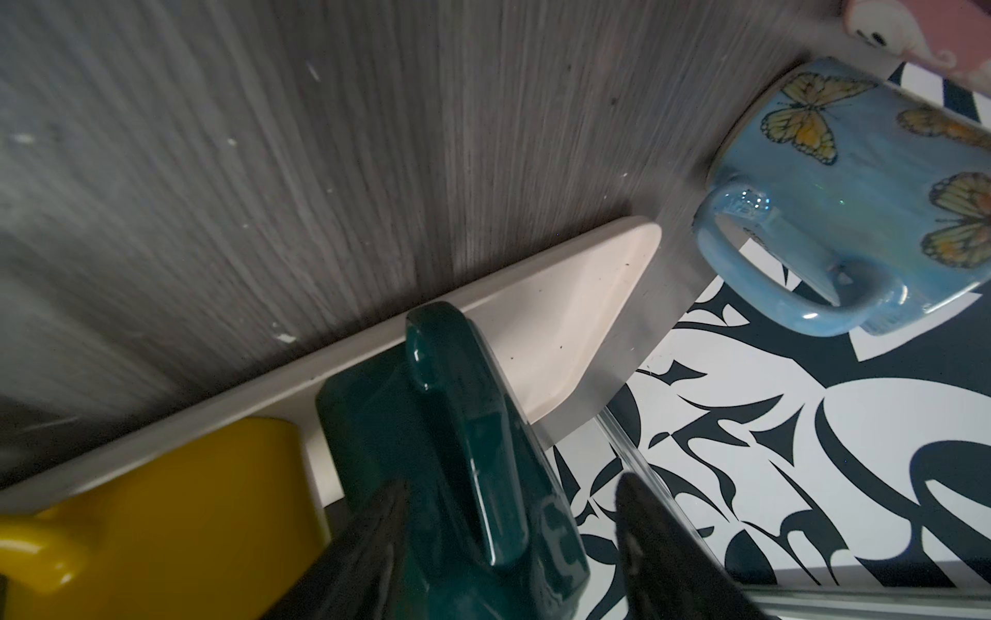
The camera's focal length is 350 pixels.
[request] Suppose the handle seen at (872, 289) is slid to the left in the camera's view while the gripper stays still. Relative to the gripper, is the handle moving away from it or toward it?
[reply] Toward it
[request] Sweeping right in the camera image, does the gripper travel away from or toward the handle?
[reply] Toward
